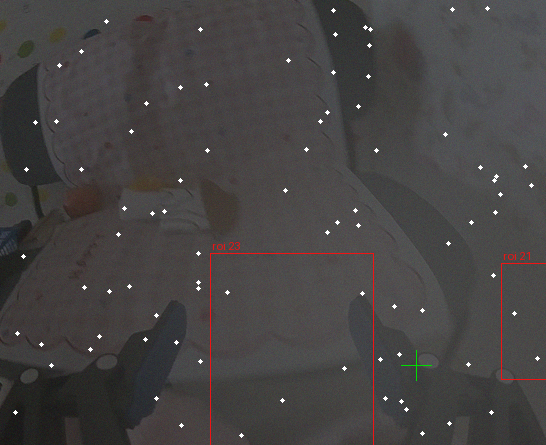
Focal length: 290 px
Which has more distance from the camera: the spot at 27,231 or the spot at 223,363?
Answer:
the spot at 27,231
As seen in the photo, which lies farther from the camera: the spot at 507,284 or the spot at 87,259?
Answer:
the spot at 507,284
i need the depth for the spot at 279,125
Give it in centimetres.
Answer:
50.0 cm
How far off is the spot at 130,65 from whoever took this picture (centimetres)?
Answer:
40.7 cm
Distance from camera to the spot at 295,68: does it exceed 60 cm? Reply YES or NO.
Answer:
NO
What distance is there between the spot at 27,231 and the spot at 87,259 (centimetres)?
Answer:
26.8 cm
